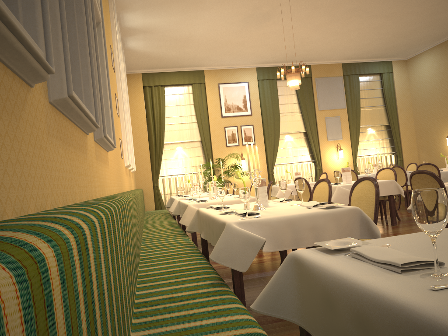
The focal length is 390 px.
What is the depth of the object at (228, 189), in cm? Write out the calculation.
Edges: (228, 182), (228, 195)
True span: about 23.1 cm
Apparent span = 195 - 182 = 13 px
Depth = focal length * true span / apparent span = 390 * 23.1 / 13 = 693.0 cm
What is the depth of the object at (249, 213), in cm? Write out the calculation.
Edges: (234, 213), (259, 213)
True span: about 20.5 cm
Apparent span = 259 - 234 = 25 px
Depth = focal length * true span / apparent span = 390 * 20.5 / 25 = 319.8 cm
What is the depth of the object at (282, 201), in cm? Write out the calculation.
Edges: (273, 202), (291, 200)
True span: about 18.6 cm
Apparent span = sqrt((291 - 273)^2 + (202 - 200)^2) = 18 px
Depth = focal length * true span / apparent span = 390 * 18.6 / 18 = 403.0 cm
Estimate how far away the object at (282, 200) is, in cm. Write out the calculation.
Edges: (272, 200), (292, 200)
True span: about 22.0 cm
Apparent span = 292 - 272 = 20 px
Depth = focal length * true span / apparent span = 390 * 22.0 / 20 = 429.0 cm
